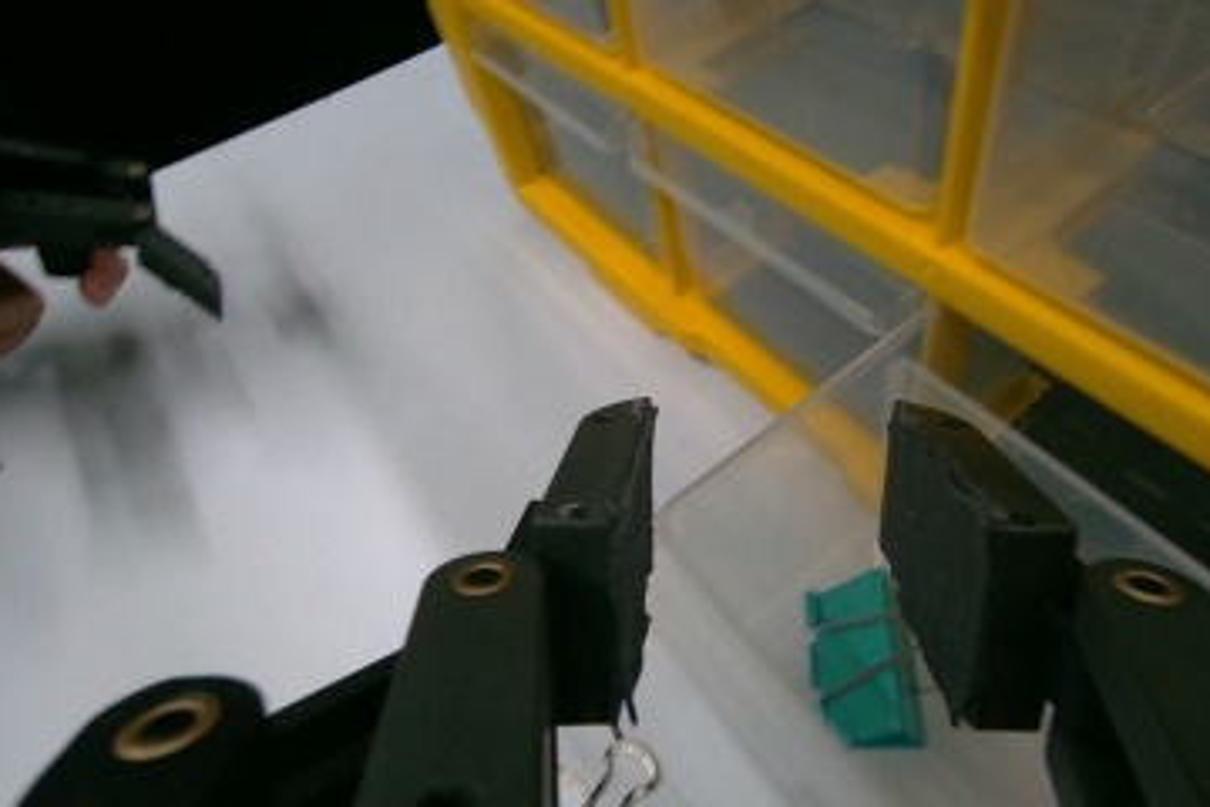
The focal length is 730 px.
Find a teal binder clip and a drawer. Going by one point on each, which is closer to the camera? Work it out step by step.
Teal binder clip: at (858, 650), depth ≈ 18.7 cm
Drawer: at (831, 72), depth ≈ 16.0 cm
Comparison: 16.0 < 18.7
Closer: drawer
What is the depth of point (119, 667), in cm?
25.8
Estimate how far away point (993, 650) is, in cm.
7.5
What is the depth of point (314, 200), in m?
0.424
